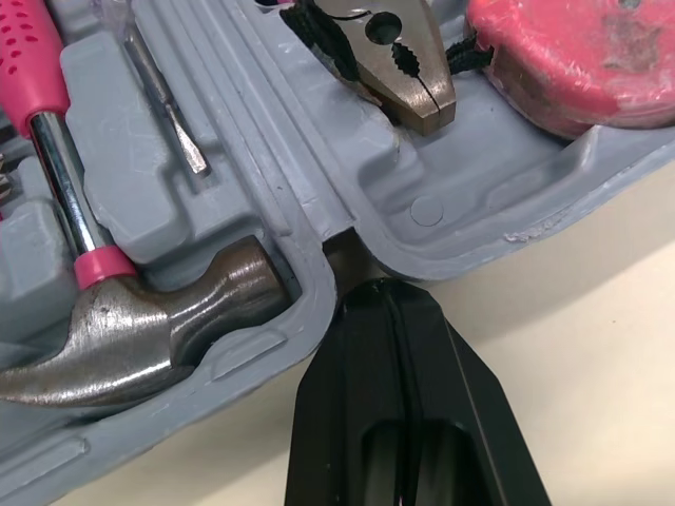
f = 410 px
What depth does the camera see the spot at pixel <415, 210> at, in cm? Maybe 9.8 cm.
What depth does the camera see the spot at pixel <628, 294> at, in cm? Maybe 9.6 cm.
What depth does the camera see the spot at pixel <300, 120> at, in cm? Maybe 10.0 cm.
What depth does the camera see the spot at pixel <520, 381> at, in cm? Maybe 9.3 cm.
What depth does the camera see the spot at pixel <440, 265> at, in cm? Maybe 8.4 cm.
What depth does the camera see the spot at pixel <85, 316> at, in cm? Maybe 8.9 cm.
